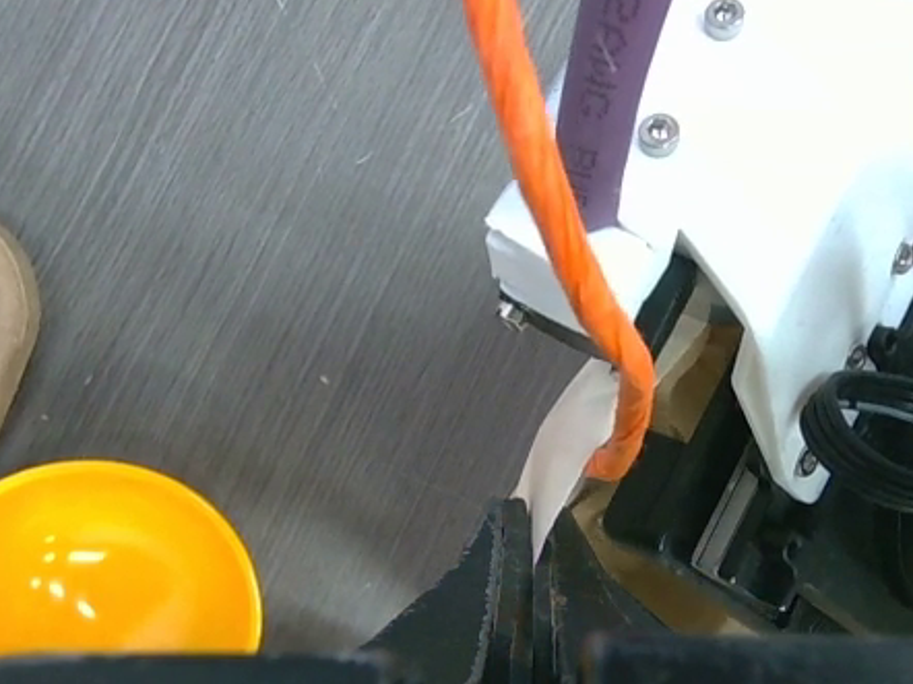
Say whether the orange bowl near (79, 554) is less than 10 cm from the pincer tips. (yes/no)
No
